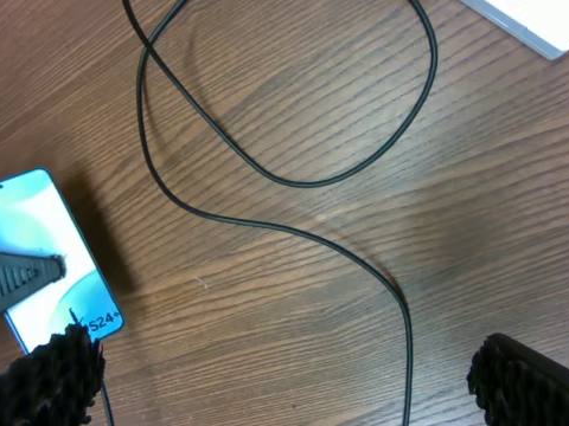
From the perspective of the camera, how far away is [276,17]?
306 millimetres

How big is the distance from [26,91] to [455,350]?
468mm

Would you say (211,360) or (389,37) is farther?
(211,360)

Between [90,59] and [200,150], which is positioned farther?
[90,59]

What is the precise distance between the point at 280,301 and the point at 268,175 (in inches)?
4.24

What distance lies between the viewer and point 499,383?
0.282 ft

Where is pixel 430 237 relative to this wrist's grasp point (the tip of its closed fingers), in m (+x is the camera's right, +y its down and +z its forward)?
(0.108, -0.016, 0.192)

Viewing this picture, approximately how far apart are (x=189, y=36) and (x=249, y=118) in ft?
0.301

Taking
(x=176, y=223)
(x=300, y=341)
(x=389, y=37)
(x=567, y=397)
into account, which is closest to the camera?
(x=567, y=397)

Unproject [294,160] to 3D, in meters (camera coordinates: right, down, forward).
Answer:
(0.008, -0.043, 0.314)

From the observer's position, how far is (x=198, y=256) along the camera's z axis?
1.154ft

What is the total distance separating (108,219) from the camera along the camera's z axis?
14.95 inches

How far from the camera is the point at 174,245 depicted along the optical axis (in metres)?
0.359

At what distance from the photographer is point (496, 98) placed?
26.3 centimetres

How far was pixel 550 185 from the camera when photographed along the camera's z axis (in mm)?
258

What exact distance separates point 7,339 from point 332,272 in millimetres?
385

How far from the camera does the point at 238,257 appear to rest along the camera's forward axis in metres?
0.339

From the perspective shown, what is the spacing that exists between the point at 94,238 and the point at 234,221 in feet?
0.511

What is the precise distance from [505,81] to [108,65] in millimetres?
337

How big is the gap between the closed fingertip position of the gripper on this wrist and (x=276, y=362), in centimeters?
26.3

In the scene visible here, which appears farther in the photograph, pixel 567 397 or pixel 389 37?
pixel 389 37

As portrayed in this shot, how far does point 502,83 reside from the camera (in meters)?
0.261

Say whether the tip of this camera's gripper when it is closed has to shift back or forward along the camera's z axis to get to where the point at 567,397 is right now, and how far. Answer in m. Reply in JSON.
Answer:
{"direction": "back", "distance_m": 0.030}

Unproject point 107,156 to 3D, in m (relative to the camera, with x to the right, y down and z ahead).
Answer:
(-0.169, -0.054, 0.372)

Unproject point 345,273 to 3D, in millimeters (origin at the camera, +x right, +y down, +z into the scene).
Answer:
(50, 49, 311)

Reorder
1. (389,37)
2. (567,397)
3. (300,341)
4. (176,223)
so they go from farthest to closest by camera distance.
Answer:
(176,223)
(300,341)
(389,37)
(567,397)

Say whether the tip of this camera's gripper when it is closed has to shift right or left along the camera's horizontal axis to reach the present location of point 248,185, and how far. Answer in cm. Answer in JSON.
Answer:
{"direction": "left", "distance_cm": 3.3}
